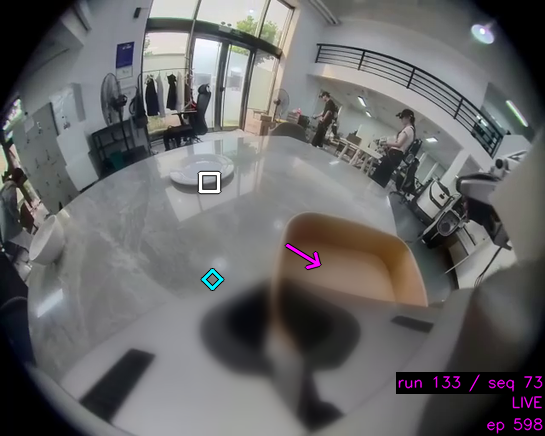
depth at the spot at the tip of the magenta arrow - 5.0 inches
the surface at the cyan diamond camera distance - 5.4 inches
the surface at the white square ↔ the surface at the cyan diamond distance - 7.4 inches
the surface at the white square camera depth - 9.4 inches
